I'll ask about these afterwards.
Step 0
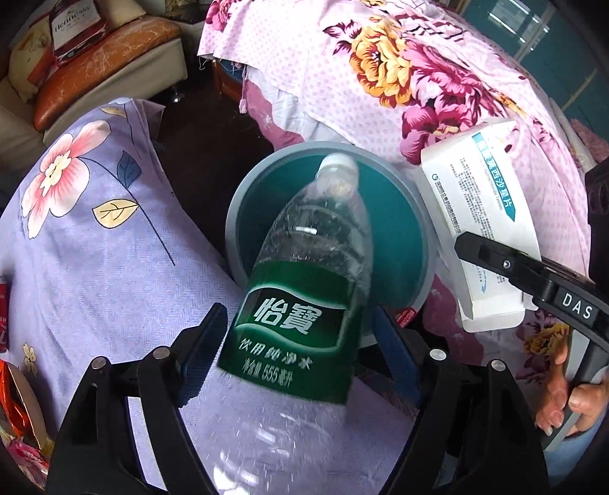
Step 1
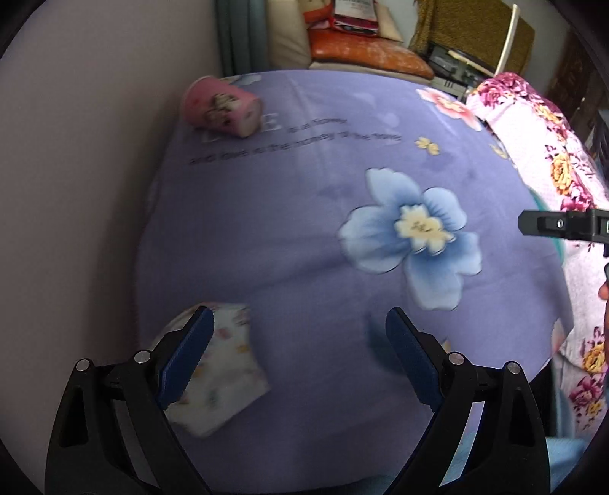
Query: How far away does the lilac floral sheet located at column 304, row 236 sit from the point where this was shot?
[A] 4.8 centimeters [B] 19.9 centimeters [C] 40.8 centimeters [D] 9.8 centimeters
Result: [B] 19.9 centimeters
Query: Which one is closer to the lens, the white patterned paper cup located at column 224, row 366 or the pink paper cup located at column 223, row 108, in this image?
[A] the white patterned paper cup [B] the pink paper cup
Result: [A] the white patterned paper cup
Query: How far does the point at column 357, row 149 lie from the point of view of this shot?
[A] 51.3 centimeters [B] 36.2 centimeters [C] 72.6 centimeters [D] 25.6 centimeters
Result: [D] 25.6 centimeters
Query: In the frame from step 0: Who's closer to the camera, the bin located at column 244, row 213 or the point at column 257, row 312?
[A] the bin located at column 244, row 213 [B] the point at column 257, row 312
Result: [B] the point at column 257, row 312
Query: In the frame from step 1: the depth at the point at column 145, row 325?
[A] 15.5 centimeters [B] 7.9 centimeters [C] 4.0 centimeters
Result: [A] 15.5 centimeters
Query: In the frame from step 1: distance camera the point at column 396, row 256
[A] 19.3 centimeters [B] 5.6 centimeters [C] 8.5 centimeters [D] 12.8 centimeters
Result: [A] 19.3 centimeters
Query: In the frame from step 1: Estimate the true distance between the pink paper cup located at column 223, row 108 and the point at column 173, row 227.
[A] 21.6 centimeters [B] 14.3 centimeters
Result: [B] 14.3 centimeters
